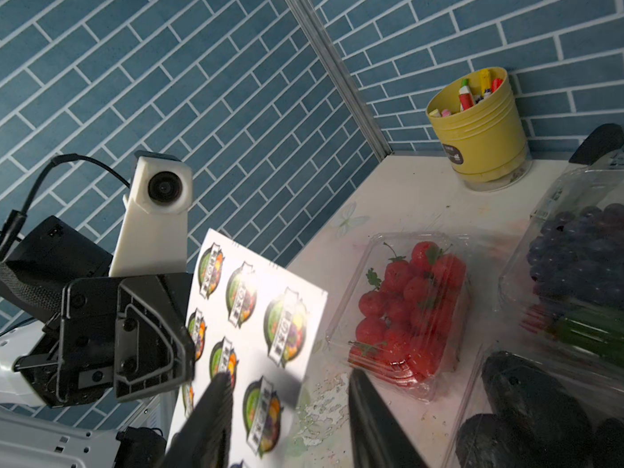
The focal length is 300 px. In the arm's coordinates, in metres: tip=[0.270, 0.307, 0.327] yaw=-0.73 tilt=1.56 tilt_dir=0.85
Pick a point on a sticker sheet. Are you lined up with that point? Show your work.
Sticker sheet: pixel (255, 310)
Spot straight below the gripper: (288, 386)
Error right in the image ≈ -0.007 m
Error up in the image ≈ 0.024 m
Image right, in the arm's axes = (cos(yaw), sin(yaw)) = (cos(-0.73), sin(-0.73)) = (0.745, -0.667)
Image up, in the arm's axes = (-sin(yaw), cos(yaw)) = (0.667, 0.745)
Move = error right × image right + error up × image up = -0.007 × (0.745, -0.667) + 0.024 × (0.667, 0.745) = (0.011, 0.023) m
New position = tip + move = (0.270, 0.307) + (0.011, 0.023) = (0.281, 0.330) m
Distance to move = √(0.011² + 0.023²) = 0.025 m
Lined up (within 0.02 m)? 0.025 ≥ 0.02, so no
